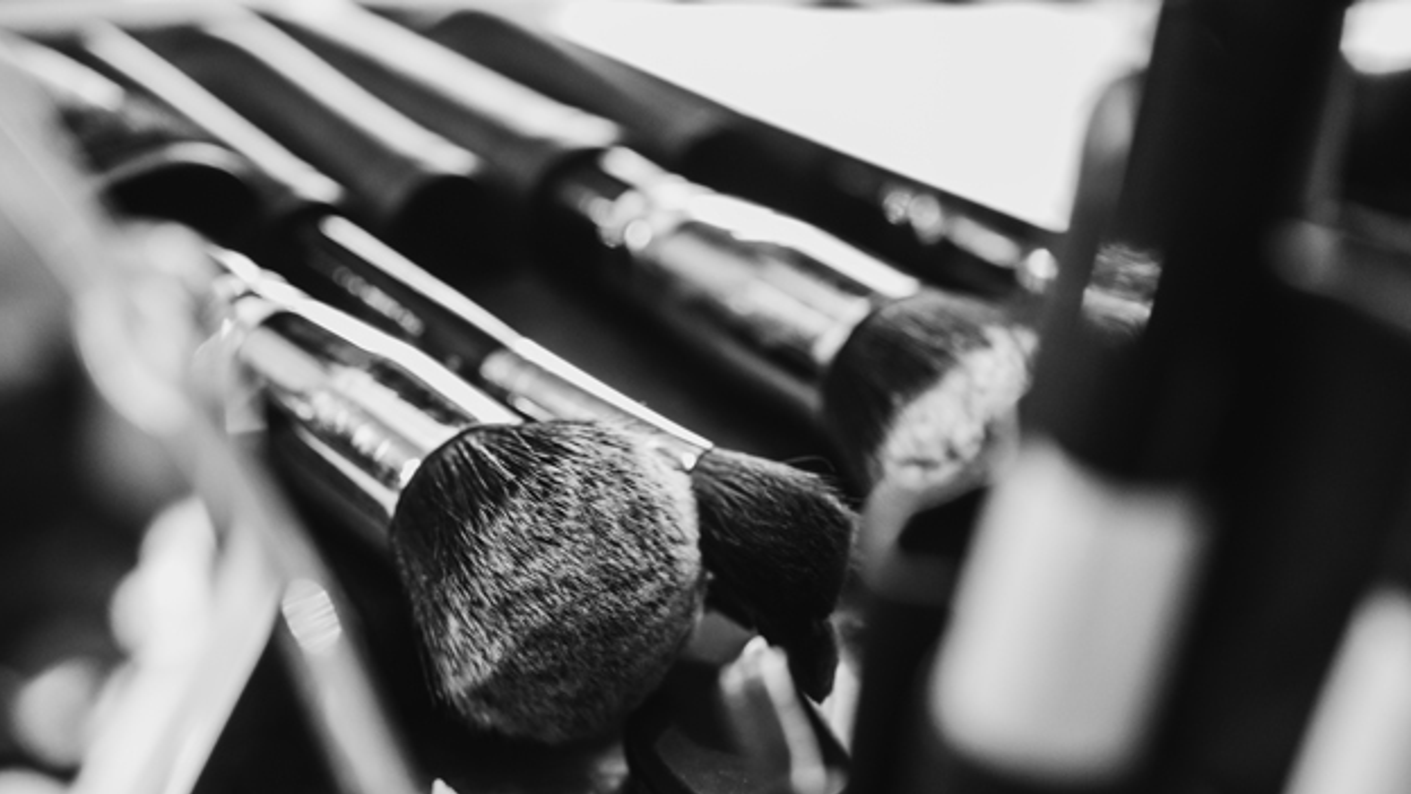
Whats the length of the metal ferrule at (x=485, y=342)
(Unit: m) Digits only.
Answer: 0.05
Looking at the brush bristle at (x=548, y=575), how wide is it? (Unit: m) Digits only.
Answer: 0.03
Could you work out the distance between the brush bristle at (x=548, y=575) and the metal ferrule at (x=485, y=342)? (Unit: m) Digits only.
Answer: 0.06
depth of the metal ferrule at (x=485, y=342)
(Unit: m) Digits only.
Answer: 0.27
